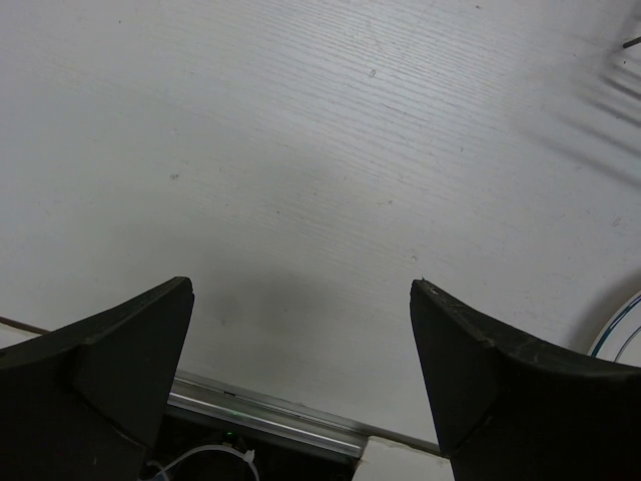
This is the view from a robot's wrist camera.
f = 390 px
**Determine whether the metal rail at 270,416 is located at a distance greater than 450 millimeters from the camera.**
no

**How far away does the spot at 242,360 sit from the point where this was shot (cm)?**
Somewhere near 28.7 centimeters.

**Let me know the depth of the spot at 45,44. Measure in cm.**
24.2 centimeters from the camera.

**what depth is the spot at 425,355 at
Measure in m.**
Depth: 0.129 meters.

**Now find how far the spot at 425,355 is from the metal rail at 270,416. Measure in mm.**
Around 204 millimeters, point to point.

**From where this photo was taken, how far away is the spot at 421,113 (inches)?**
Roughly 10.0 inches from the viewpoint.

